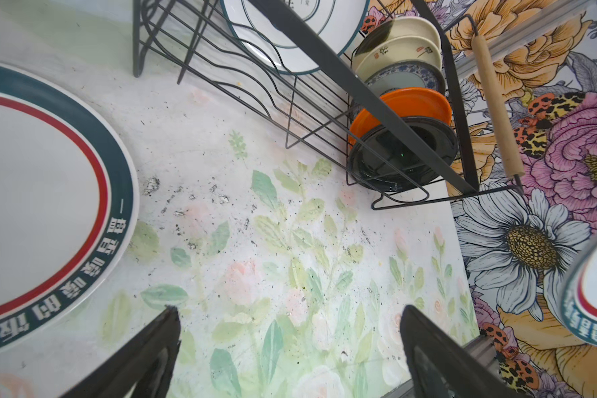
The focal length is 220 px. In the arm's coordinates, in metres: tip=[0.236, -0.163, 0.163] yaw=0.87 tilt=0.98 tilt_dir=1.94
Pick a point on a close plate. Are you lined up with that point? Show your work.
Close plate: at (58, 196)
Spot straight below the gripper: (193, 300)
Offset right in the image ≈ -0.110 m
Offset up in the image ≈ 0.073 m
Image right, in the arm's axes = (cos(yaw), sin(yaw)) = (cos(0.87), sin(0.87)) = (0.645, 0.764)
Image up, in the arm's axes = (-sin(yaw), cos(yaw)) = (-0.764, 0.645)
Move = offset right × image right + offset up × image up = -0.110 × (0.645, 0.764) + 0.073 × (-0.764, 0.645) = (-0.127, -0.037) m
Target = tip + move = (0.236, -0.163) + (-0.127, -0.037) = (0.109, -0.200) m
Distance to move = √((-0.127)² + (-0.037)²) = 0.132 m
Lined up (within 0.02 m)? 0.132 ≥ 0.02, so no
